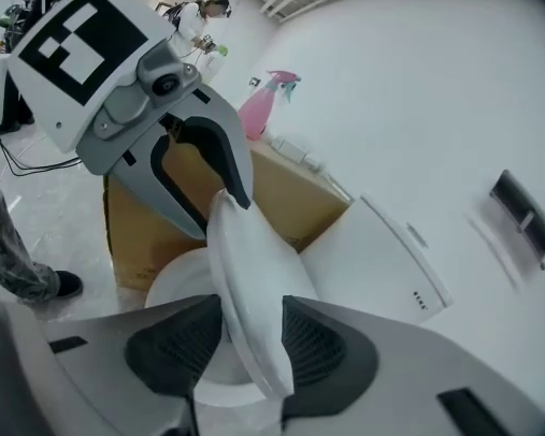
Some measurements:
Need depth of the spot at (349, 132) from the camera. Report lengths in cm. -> About 79.4 cm
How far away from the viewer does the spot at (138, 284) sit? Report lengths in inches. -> About 18.2 in
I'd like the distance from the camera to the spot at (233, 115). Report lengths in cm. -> About 12.2 cm
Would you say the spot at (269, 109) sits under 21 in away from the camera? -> Yes
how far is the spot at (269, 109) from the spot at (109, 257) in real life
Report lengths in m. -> About 0.817 m
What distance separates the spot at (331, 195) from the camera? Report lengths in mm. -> About 473 mm
